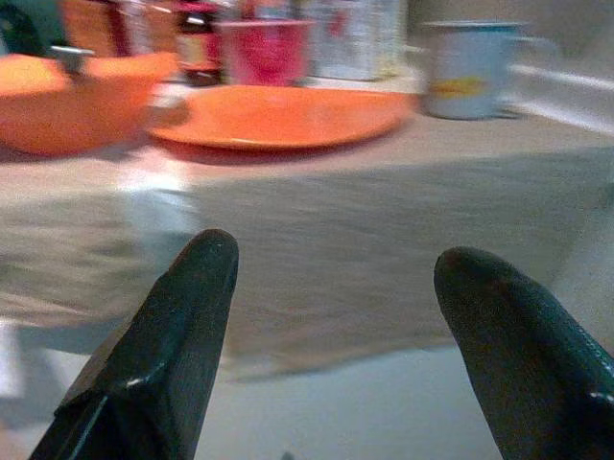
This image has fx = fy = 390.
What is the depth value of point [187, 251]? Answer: 3 inches
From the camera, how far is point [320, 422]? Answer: 18 inches
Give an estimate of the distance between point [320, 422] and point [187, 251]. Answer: 17 inches
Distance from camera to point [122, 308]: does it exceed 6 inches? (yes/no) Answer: yes
